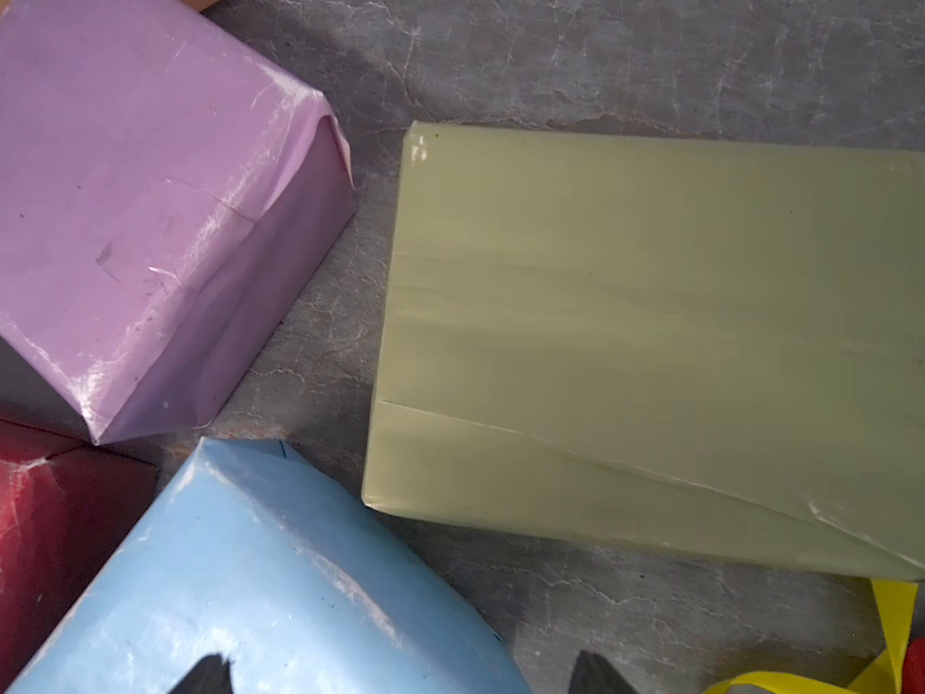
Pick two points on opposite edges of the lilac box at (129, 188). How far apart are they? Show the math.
Physical span ≈ 12.8 cm
Opposite edges: (6, 340), (245, 46)
Span in the image = √((245 − 6)² + (340 − 46)²) = 379 px
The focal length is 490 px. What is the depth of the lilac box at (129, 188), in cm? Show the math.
Distance = focal length × physical span / span in the image = 490 × 12.8 / 379 = 16.5 cm
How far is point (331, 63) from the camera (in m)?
0.260
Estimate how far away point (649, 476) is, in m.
0.152
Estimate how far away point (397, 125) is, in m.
0.251
